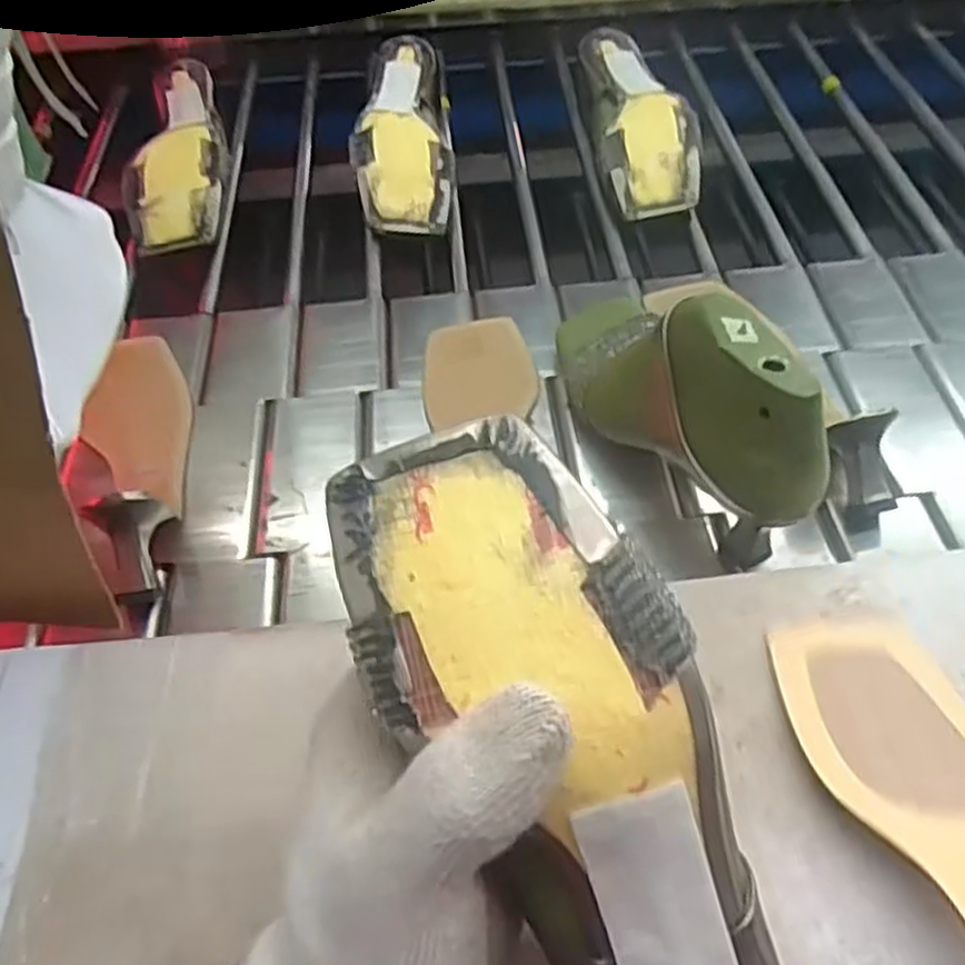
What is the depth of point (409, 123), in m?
0.680
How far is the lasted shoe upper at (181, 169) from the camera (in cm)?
70.6
